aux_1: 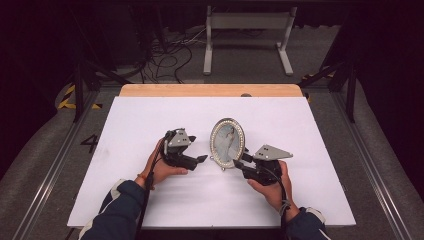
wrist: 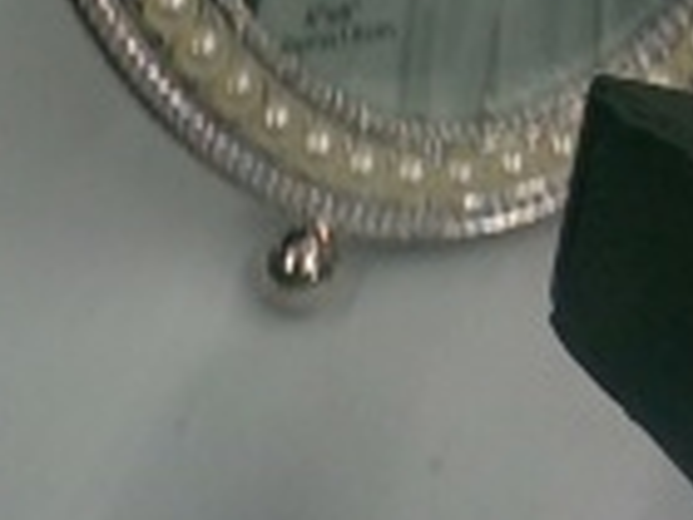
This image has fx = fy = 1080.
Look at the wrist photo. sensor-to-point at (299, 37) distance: 14.0 centimeters
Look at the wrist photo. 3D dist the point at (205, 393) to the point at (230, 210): 3.4 centimeters
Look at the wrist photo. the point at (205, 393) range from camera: 15.9 centimeters
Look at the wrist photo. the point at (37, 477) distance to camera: 14.7 centimeters
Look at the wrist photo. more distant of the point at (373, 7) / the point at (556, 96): the point at (556, 96)
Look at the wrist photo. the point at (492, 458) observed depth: 16.2 centimeters
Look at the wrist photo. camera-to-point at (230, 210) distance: 17.8 centimeters
